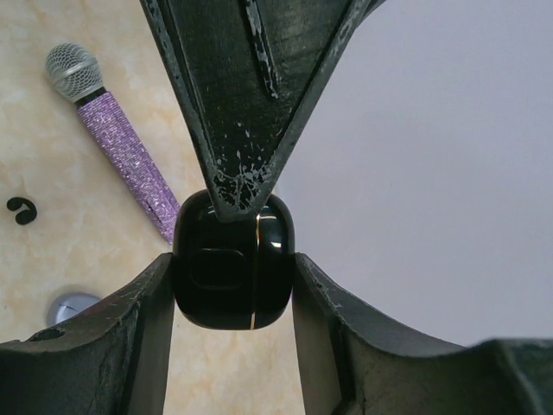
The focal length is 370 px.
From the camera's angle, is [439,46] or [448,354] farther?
[439,46]

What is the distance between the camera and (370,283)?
609mm

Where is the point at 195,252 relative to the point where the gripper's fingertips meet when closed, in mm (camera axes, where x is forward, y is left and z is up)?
(-22, 11, 6)

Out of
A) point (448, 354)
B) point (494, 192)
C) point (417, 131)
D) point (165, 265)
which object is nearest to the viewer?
point (448, 354)

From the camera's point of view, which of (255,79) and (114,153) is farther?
(114,153)

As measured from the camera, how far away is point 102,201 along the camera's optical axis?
393 mm

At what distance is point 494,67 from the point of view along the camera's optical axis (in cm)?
49.8

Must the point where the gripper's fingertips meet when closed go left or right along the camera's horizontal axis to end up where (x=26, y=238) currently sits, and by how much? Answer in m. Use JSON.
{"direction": "left", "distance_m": 0.216}

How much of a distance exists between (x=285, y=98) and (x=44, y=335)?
7.5 centimetres

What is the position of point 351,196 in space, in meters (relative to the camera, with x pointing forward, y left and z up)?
(0.615, -0.119, 0.017)

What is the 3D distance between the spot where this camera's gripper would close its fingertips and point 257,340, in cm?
45.3

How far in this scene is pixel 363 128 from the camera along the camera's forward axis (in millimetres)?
596

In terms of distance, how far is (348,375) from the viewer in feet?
0.229

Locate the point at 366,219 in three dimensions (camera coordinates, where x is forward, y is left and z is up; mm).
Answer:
(604, -141, -19)

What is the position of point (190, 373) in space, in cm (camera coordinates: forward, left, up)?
(45.6, 10.8, -20.7)

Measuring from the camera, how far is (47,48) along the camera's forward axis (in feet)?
1.199

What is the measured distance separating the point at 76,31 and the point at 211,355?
16.66 inches

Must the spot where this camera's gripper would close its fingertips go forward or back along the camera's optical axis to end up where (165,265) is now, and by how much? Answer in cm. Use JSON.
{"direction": "back", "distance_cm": 2.6}

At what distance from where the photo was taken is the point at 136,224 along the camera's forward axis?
0.423m

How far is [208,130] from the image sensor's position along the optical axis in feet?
0.319

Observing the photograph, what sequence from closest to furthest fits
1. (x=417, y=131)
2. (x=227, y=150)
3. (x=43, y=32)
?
(x=227, y=150) < (x=43, y=32) < (x=417, y=131)

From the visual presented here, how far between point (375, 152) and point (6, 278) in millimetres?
501

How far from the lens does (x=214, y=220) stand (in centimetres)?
12.8

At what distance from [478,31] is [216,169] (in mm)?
538

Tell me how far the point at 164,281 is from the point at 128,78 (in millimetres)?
401

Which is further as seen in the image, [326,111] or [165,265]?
[326,111]

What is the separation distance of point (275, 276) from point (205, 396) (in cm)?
41.3
